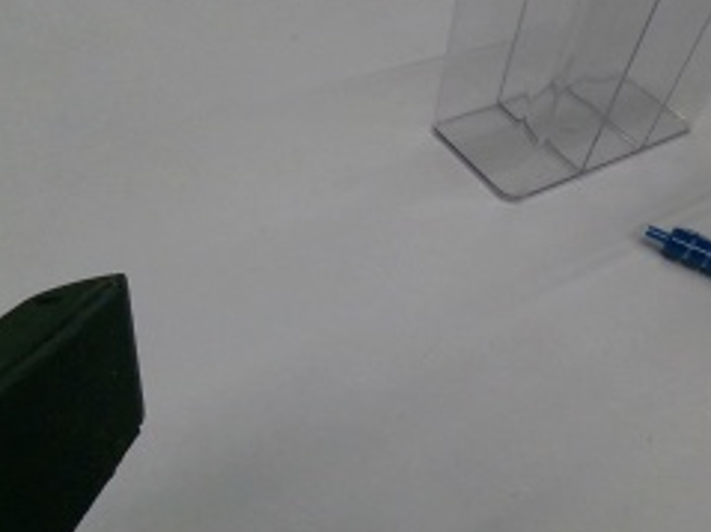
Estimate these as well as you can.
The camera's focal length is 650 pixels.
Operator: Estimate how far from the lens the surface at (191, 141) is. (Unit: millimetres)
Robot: 282 mm.
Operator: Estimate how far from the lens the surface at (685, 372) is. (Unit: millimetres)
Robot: 219 mm.
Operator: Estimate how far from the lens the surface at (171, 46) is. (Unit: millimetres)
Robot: 328 mm.
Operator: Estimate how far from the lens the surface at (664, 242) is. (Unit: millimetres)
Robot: 257 mm.
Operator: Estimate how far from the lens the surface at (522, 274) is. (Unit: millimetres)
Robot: 244 mm.
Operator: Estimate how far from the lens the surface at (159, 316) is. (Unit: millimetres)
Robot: 221 mm.
